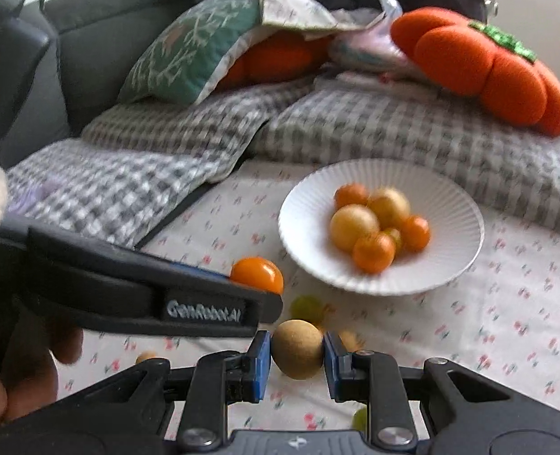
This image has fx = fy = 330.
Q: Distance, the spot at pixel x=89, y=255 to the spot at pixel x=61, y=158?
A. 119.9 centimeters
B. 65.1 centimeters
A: B
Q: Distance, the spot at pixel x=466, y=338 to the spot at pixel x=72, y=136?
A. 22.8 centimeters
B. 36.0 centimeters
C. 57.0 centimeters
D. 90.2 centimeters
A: D
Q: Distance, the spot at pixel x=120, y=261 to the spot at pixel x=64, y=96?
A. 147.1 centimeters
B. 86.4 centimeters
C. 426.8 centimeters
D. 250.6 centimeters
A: B
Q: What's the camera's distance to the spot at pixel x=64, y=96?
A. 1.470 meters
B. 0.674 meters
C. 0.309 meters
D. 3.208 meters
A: B
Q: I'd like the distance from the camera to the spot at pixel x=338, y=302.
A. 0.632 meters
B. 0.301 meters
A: B
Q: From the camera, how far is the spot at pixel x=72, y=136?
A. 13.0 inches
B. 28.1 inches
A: B
